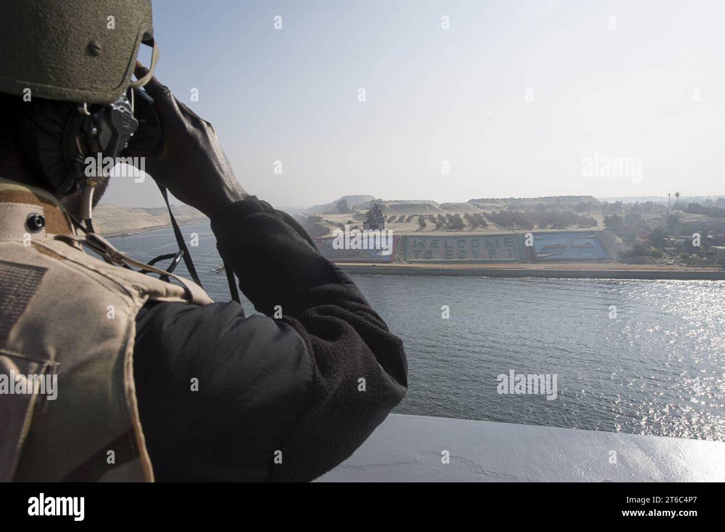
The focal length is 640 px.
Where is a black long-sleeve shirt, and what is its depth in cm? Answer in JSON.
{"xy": [266, 363], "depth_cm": 71.2}
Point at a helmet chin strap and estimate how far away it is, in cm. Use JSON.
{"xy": [87, 204], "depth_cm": 83.7}
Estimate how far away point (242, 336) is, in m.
0.717
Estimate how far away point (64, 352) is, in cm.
62.4
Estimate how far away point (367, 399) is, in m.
0.777
